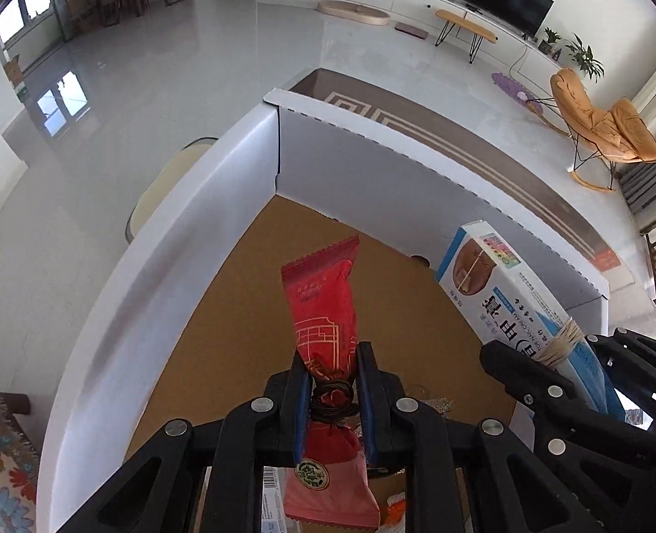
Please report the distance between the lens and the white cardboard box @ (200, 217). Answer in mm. 157 mm
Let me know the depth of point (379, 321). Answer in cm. 21.0 cm
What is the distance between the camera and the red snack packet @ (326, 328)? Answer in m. 0.107 m
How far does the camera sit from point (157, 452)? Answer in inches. 2.1 in
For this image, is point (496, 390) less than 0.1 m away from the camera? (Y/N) N
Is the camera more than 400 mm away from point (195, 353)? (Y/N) N
